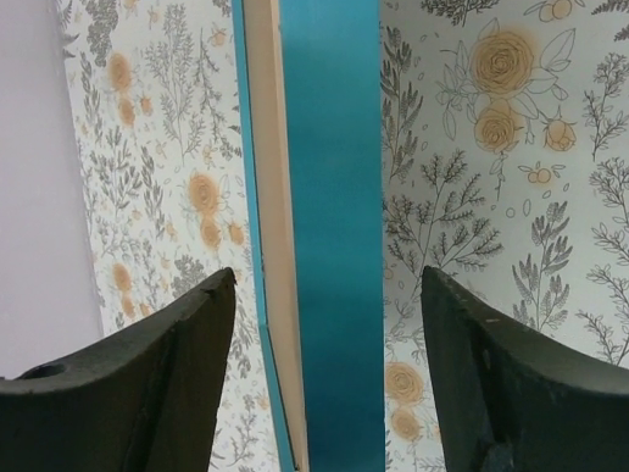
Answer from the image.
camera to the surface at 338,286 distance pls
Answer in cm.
11.2
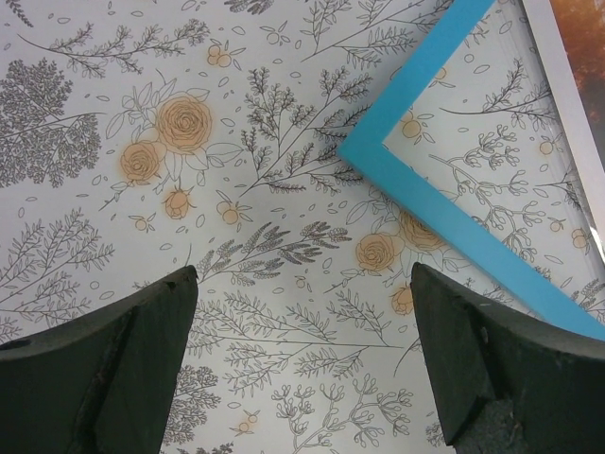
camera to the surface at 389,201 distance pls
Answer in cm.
25.6
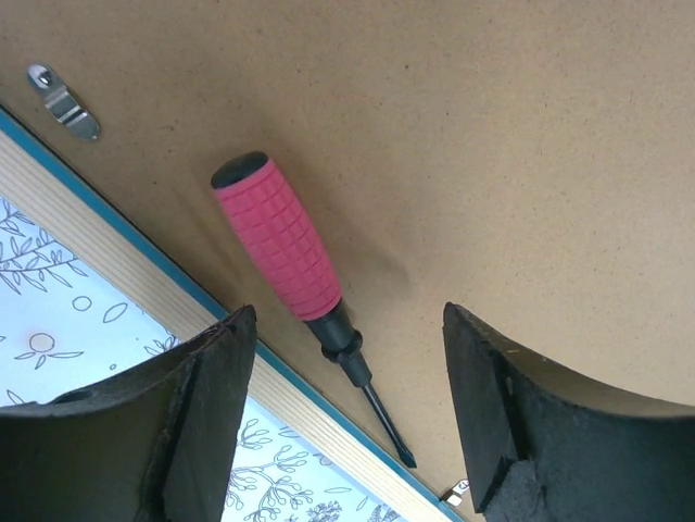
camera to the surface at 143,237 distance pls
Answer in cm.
13.8
